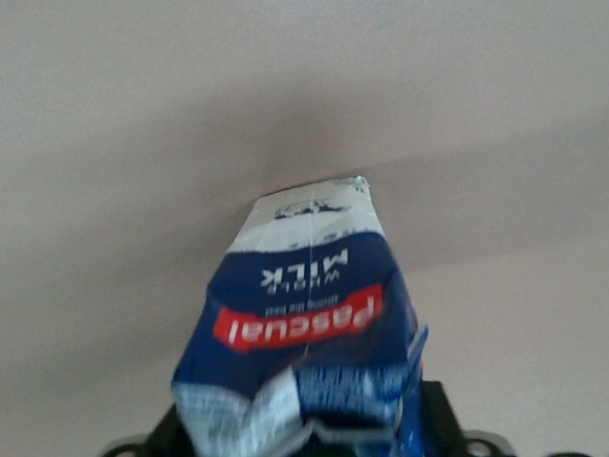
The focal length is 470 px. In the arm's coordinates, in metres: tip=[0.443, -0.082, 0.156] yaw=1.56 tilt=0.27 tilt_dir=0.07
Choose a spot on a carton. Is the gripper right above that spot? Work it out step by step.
Carton: at (305, 335)
Where the gripper would land: (314, 398)
Error right in the picture ≈ -0.002 m
Error up in the picture ≈ 0.027 m
Picture right, in the arm's axes = (cos(yaw), sin(yaw)) = (cos(1.56), sin(1.56)) = (0.011, 1.000)
Picture up, in the arm's axes = (-sin(yaw), cos(yaw)) = (-1.000, 0.011)
Move = error right × picture right + error up × picture up = -0.002 × (0.011, 1.000) + 0.027 × (-1.000, 0.011) = (-0.027, -0.002) m
Goal = tip + move = (0.443, -0.082) + (-0.027, -0.002) = (0.416, -0.084) m
Distance to move = √((-0.027)² + (-0.002)²) = 0.027 m
Lined up (within 0.02 m)? 0.027 ≥ 0.02, so no
